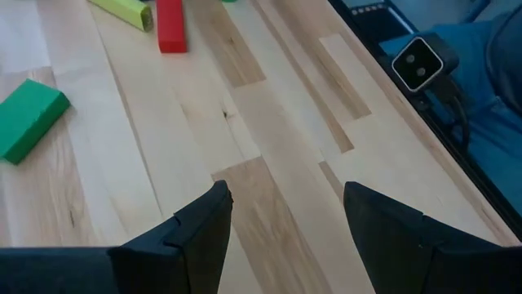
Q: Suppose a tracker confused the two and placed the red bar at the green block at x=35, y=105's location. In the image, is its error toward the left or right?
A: Left
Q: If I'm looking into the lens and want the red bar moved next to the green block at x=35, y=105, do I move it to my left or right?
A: Right
